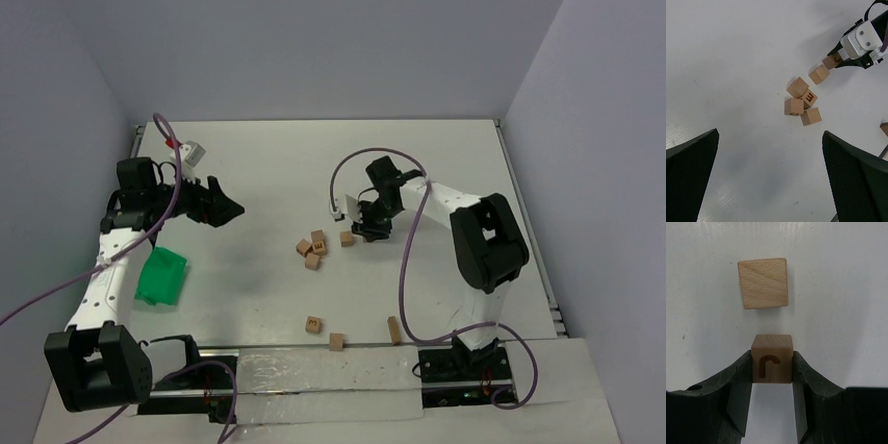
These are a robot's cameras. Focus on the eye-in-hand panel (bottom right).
[INFO] farther item, the plain block at (763, 283) vs the spot at pixel (870, 368): spot at pixel (870, 368)
[INFO] farther item, the spot at pixel (731, 421) vs the spot at pixel (777, 374): spot at pixel (777, 374)
[INFO] farther item, the wood block at (771, 358) vs the spot at pixel (840, 329): spot at pixel (840, 329)
[INFO] farther item, the spot at pixel (808, 362) vs the spot at pixel (688, 277): spot at pixel (808, 362)
